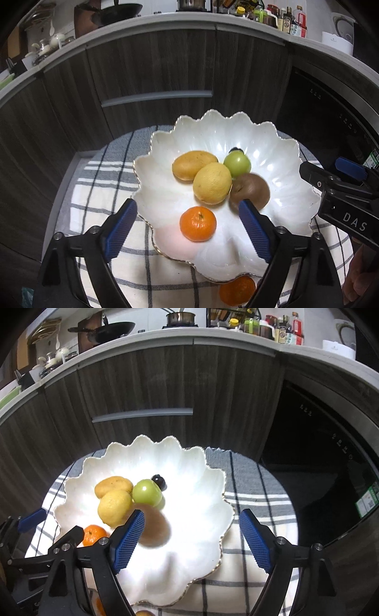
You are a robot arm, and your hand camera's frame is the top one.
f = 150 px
The distance from the camera to the lemon located at (212, 184) is 18.3 cm.
The physical width of the lemon located at (212, 184) comes out to 5.2 cm.
Seen from the camera, the mandarin located at (198, 223) lies at a depth of 16.1 cm.
The kiwi located at (249, 192) and the grey-and-white checked cloth located at (99, 180) differ in depth, and the closer of them is the kiwi.
